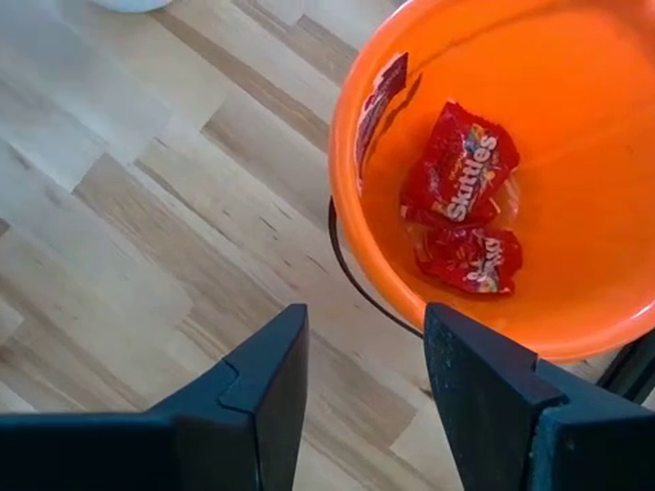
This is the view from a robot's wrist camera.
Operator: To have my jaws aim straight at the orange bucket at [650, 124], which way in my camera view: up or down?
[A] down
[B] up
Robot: B
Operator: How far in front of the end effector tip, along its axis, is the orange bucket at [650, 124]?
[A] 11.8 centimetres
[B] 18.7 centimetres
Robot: A
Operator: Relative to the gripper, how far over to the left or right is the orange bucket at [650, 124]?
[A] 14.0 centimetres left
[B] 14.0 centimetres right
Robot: B
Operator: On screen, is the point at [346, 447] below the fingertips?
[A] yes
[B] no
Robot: A
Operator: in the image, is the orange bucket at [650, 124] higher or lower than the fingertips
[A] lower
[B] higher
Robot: B
